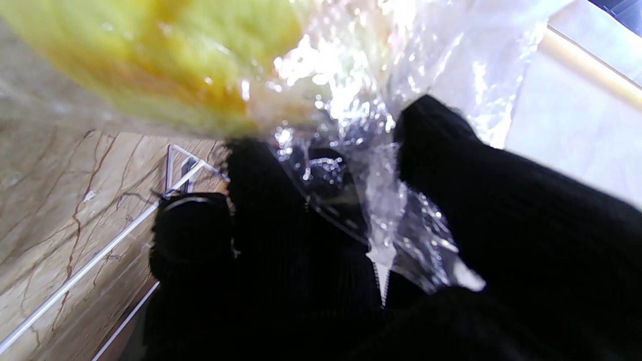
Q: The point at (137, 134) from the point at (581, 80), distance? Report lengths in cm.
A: 105.7
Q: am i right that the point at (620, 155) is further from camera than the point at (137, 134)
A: Yep
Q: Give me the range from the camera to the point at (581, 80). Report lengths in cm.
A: 75.4
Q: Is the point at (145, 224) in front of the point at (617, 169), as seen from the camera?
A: Yep
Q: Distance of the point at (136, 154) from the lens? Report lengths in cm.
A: 19.9
